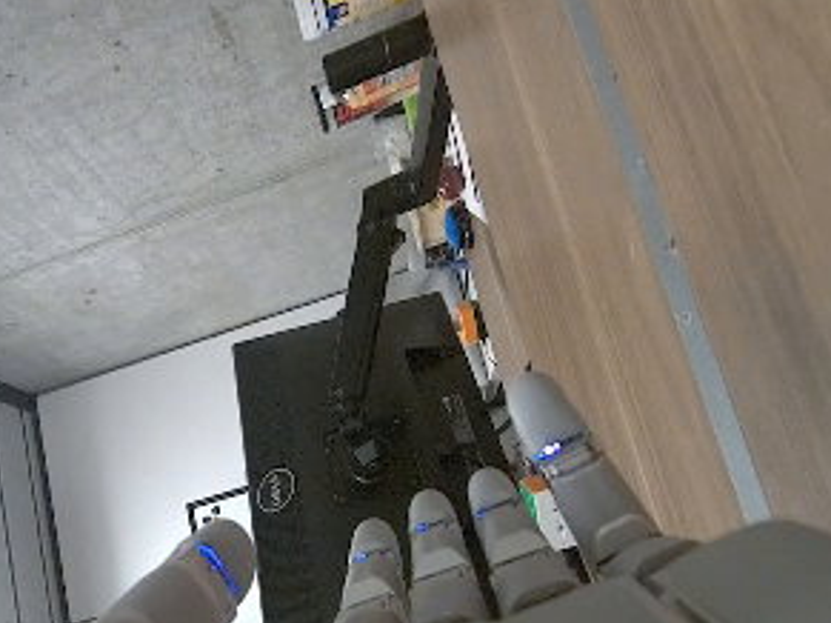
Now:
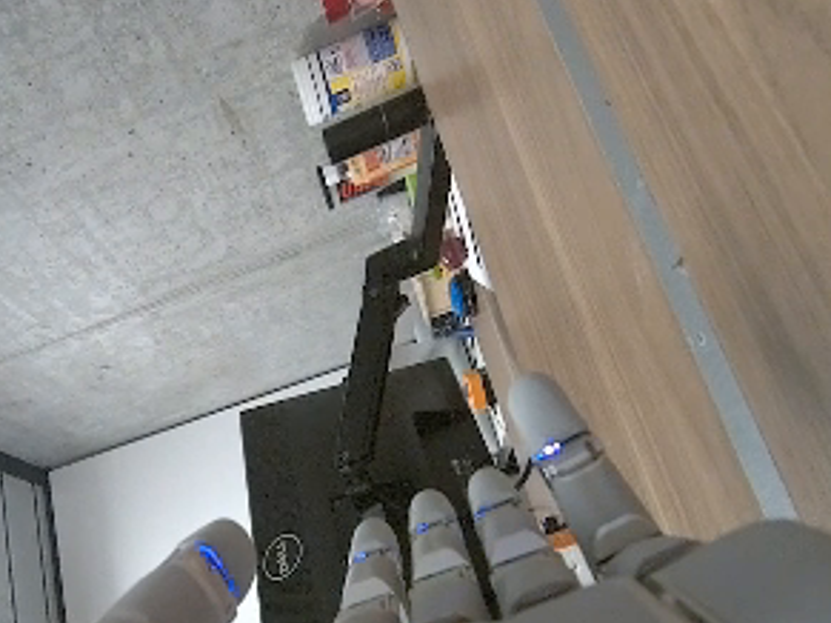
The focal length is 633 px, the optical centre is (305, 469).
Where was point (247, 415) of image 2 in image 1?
[239, 348]
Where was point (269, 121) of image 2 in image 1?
[263, 34]
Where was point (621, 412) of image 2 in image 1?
[609, 372]
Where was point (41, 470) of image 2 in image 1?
[29, 395]
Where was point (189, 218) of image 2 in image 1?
[178, 137]
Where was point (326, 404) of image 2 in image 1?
[319, 338]
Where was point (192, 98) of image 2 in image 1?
[181, 7]
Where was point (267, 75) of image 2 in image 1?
out of view
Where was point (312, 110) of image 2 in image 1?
[308, 24]
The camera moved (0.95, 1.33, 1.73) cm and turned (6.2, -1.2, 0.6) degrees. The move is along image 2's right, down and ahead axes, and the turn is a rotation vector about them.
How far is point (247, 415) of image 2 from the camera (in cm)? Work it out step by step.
In image 1: (239, 348)
Lens distortion: small, but non-square pixels can throw off triangulation
Depth by eye ~ 105.9 cm
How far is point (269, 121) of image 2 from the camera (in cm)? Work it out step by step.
In image 1: (263, 34)
Lens distortion: small, but non-square pixels can throw off triangulation
Depth by eye ~ 130.2 cm
